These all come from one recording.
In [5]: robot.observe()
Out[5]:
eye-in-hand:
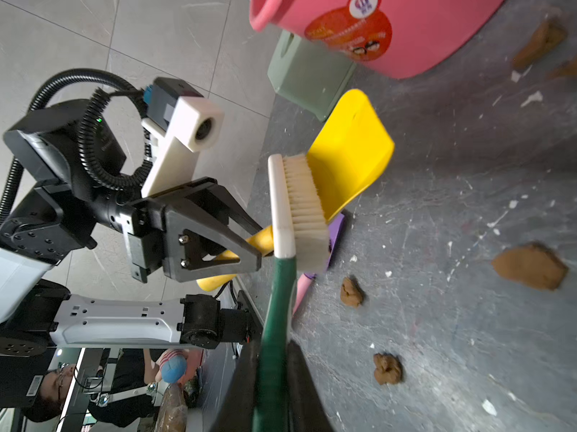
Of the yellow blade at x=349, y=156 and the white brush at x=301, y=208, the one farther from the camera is the yellow blade.
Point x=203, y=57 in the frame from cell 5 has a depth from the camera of 66.7 cm.
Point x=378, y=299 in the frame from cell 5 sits 26.4 cm from the camera.
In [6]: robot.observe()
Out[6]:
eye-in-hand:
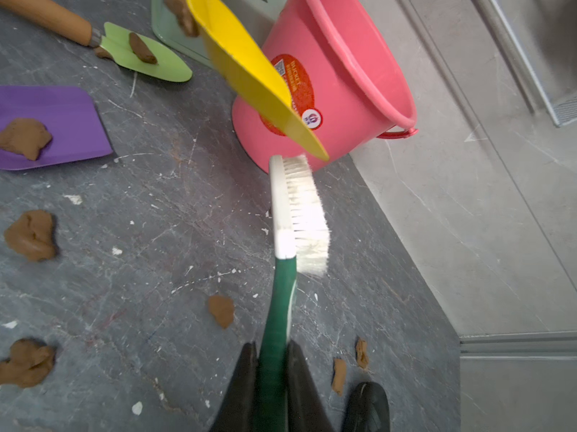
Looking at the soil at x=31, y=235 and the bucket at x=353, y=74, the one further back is the bucket.
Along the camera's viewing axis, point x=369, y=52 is 35.5 cm out.
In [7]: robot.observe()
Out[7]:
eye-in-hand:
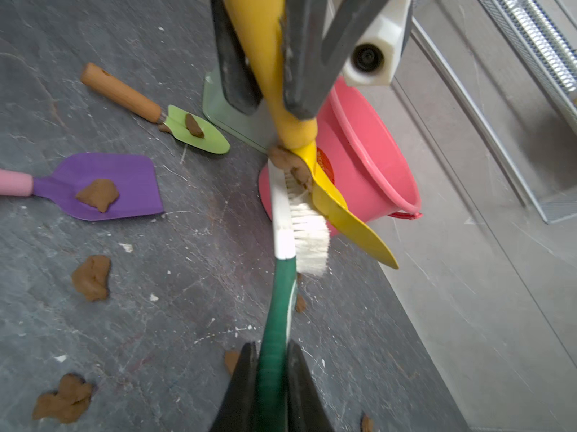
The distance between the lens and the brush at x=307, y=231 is 11.6 cm.
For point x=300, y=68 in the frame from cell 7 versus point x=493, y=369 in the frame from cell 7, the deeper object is point x=493, y=369 in the frame from cell 7.
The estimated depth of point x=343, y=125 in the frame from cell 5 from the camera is 15.8 cm.
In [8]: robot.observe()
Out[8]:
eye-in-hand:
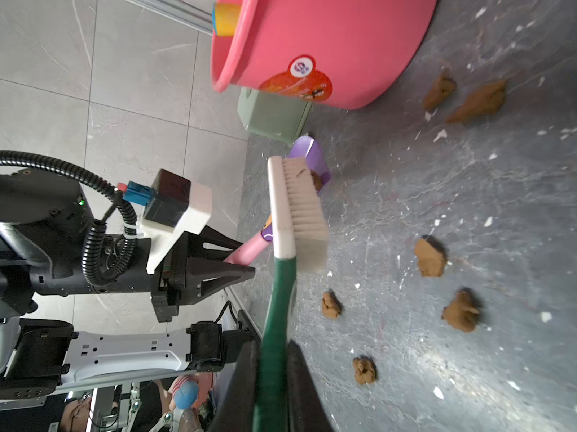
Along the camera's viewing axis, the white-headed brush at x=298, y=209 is 13.1 cm out.
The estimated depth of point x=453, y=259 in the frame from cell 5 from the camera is 21.0 cm.
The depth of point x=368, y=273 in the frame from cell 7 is 55.0 cm.
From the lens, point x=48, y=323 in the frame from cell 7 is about 16.5 cm away.
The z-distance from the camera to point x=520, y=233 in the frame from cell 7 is 49.9 cm.
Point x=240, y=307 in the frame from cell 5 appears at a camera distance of 57.9 cm.
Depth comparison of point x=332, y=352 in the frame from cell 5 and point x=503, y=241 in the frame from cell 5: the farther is point x=332, y=352 in the frame from cell 5.
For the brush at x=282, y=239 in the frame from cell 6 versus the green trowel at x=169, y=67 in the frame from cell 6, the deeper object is the green trowel.
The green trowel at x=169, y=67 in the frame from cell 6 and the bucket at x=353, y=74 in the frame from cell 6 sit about 23.5 cm from each other.
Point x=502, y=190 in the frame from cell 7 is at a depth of 50.1 cm.
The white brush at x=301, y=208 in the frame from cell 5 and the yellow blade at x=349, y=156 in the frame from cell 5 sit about 5.0 cm from each other.
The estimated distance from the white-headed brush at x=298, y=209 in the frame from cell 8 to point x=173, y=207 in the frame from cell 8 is 10.6 cm.
